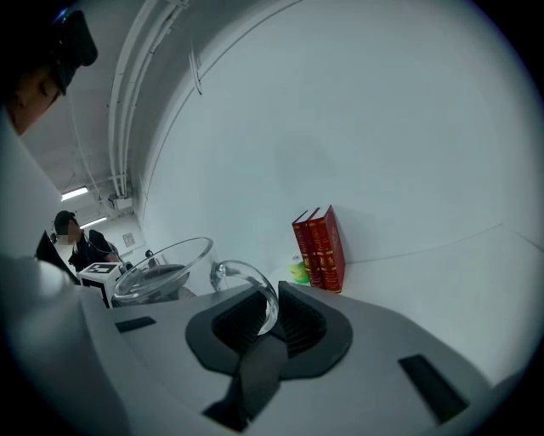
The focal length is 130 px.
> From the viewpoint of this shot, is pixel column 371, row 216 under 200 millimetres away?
No.
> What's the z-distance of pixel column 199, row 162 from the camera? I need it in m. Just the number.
0.773
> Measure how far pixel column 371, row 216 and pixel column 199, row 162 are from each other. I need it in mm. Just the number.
1013
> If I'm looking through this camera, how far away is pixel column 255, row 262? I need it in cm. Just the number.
77.9
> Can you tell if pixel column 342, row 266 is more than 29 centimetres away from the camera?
Yes.
